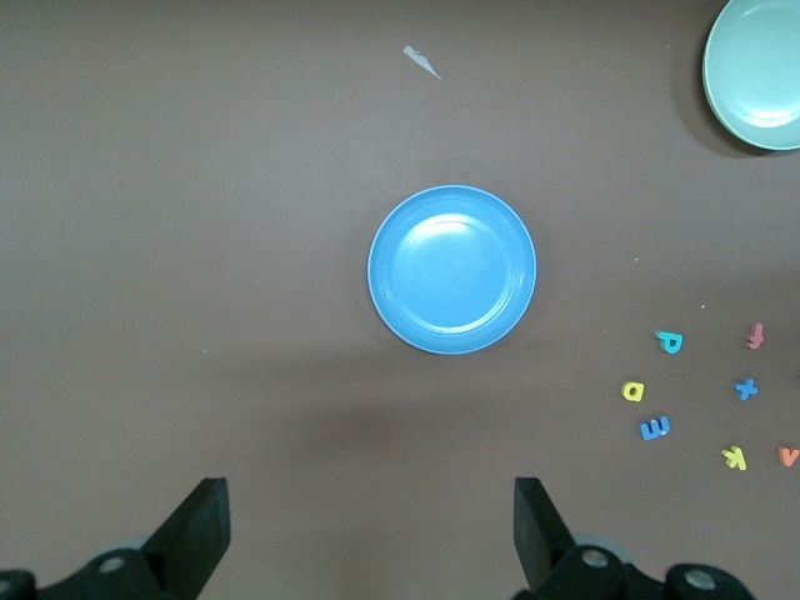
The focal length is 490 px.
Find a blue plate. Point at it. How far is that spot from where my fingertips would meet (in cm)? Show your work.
Where the fingertips would meet: at (373, 488), depth ≈ 16.4 cm
Blue plate: at (451, 269), depth ≈ 58.0 cm
Ahead = object depth - fingertip depth = 58.0 - 16.4 = 41.6 cm
Right of the fingertips ≈ 6.8 cm
Down from the fingertips ≈ -10.6 cm
Straight-line distance = √(ahead² + right² + down²) = √(41.6² + 6.8² + (-10.6)²) = 43.5 cm
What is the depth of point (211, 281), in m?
0.577
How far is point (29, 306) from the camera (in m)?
0.570
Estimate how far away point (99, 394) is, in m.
0.587
